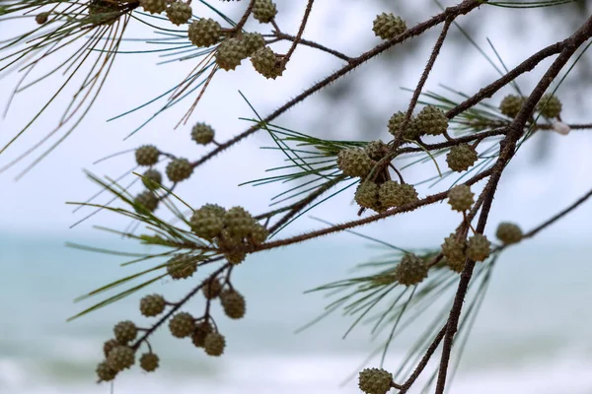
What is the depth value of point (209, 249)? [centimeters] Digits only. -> 55.6
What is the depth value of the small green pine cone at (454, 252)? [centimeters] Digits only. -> 54.3
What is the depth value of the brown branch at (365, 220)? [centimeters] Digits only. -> 55.0
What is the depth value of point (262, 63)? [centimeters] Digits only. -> 61.5
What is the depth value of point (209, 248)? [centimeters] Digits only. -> 55.6
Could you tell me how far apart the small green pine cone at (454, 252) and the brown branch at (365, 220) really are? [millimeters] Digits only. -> 42
